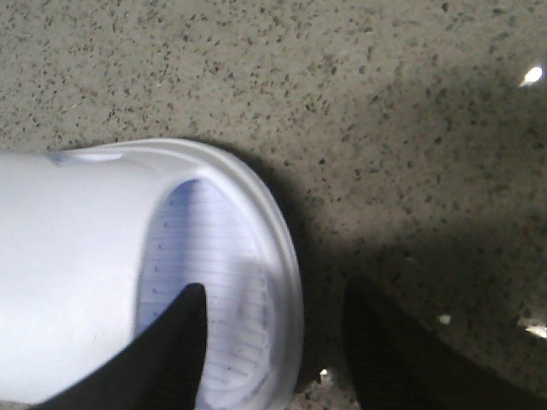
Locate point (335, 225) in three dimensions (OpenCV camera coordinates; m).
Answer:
(0.021, 0.011, 0.152)

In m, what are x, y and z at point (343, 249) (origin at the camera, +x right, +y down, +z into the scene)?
(0.024, 0.019, 0.149)

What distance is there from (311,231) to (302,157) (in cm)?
2.8

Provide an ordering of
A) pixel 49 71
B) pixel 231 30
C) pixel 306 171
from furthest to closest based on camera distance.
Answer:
pixel 49 71, pixel 231 30, pixel 306 171

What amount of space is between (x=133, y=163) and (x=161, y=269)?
0.039 metres

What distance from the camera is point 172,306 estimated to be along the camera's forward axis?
0.097 metres

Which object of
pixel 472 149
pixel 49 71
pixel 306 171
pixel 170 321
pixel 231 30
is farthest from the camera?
pixel 49 71

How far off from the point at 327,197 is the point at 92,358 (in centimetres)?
9.3

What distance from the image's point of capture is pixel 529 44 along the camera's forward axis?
0.135m

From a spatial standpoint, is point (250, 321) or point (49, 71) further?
point (49, 71)

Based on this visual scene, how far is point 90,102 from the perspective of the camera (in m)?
0.206

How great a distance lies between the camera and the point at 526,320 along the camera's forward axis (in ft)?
0.411

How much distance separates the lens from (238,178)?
14.4cm

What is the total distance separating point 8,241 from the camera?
13.9 cm

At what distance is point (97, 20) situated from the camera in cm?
21.1

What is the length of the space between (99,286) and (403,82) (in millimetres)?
122

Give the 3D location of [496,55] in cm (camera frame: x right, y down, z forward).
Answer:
(7.2, -4.6, 13.8)

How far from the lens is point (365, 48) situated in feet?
0.510

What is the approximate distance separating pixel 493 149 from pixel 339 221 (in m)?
0.055

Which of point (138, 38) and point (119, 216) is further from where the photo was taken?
point (138, 38)

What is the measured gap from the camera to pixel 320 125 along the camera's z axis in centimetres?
15.8

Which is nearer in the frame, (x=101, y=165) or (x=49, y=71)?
(x=101, y=165)

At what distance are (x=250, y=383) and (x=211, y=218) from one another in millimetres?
57
